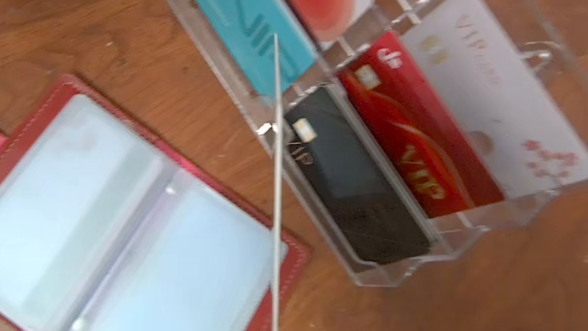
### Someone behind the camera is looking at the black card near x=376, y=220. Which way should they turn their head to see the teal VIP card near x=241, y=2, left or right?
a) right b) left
b

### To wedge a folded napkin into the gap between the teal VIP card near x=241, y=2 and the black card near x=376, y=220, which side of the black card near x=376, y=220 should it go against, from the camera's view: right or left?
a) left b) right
a

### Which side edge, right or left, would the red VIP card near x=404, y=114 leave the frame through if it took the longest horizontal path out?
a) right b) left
b

